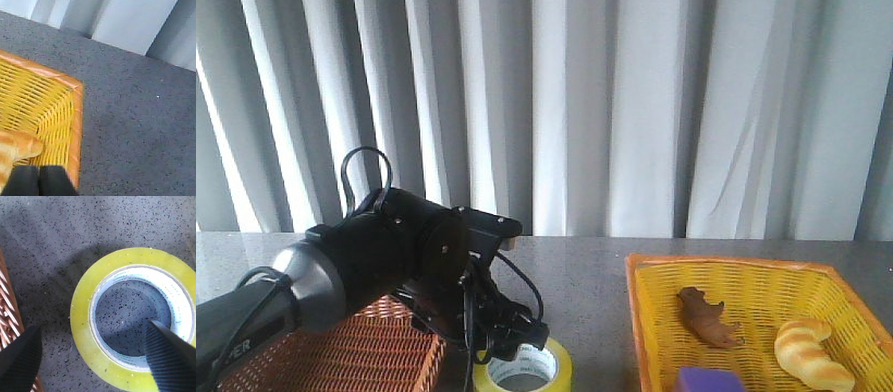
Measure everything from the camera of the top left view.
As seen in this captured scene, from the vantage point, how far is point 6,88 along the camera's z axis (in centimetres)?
54.0

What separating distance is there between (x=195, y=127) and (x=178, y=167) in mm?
93

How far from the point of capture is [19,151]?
484 mm

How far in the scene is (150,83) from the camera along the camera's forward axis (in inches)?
28.24

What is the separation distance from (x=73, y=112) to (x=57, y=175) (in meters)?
0.415

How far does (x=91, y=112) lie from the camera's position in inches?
24.52

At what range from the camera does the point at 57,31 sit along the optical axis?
71.5 cm

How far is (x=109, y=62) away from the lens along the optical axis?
71.4 cm

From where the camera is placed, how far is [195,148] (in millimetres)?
659

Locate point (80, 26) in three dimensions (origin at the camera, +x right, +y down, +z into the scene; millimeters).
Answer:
(-29, -118, 741)

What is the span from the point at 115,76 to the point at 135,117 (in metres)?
0.080

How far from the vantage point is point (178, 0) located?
70.4 centimetres

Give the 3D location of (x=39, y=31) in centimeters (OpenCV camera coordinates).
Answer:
(-9.2, -10.5, 69.8)

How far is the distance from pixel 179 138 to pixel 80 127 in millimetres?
205

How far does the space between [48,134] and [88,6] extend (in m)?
0.273

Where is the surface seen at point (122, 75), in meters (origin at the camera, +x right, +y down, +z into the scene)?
(0.038, -0.035, 0.705)

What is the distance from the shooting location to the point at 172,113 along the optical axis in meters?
0.689

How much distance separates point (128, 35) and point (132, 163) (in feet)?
0.768
